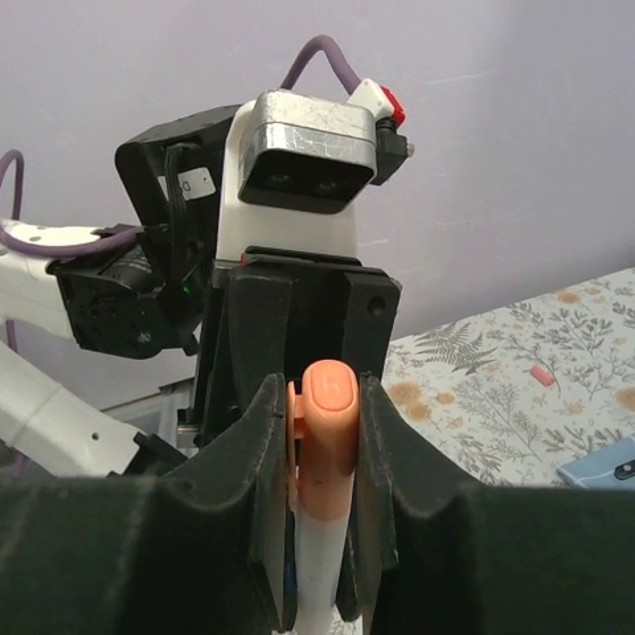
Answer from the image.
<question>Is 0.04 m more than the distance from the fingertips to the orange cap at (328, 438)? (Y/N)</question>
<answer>Y.</answer>
